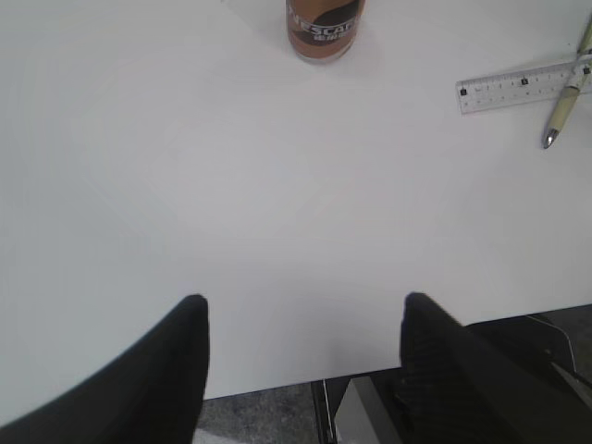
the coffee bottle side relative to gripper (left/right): Right
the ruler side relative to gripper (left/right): Right
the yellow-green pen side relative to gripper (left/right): Right
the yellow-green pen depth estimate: 15.0 inches
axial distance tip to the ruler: 11.8 inches
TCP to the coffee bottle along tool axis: 9.7 inches
